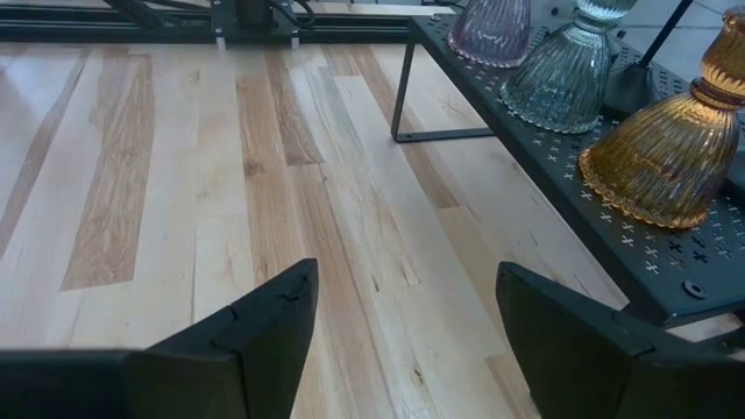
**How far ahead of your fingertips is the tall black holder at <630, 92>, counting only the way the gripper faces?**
18.9 cm

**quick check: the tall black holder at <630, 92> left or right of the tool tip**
right

